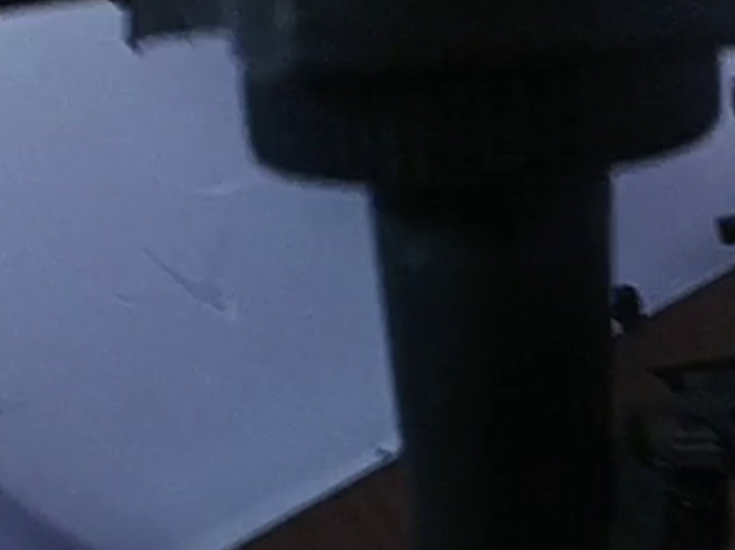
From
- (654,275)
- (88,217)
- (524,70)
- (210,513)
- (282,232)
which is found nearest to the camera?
(524,70)

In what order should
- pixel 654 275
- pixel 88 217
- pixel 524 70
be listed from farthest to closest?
pixel 654 275 → pixel 88 217 → pixel 524 70

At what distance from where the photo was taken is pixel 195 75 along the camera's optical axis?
522mm

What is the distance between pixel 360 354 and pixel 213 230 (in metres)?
0.150

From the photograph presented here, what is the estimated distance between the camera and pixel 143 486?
23.55 inches

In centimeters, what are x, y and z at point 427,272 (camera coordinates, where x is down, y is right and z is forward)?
(0.0, 0.3, 4.1)

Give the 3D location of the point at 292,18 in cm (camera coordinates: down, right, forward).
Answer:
(-1.1, -0.3, 3.4)

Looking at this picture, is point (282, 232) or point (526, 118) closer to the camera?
point (526, 118)

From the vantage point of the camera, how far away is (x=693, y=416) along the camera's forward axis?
0.849 feet

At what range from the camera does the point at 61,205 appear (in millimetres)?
517

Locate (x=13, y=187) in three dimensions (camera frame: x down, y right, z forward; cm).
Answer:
(-5.8, -22.3, 50.2)

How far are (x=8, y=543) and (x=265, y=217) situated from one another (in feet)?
1.002

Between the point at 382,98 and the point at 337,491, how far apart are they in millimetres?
568

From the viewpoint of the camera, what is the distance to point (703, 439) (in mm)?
253

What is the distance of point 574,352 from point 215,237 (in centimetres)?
53.2

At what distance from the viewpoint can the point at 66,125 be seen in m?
0.503

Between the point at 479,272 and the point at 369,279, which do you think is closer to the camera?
the point at 479,272

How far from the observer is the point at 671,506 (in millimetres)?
281

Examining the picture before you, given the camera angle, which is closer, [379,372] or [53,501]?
[53,501]

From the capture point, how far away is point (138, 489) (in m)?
0.599

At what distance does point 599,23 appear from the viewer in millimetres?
33

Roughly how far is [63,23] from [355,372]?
32.4 cm
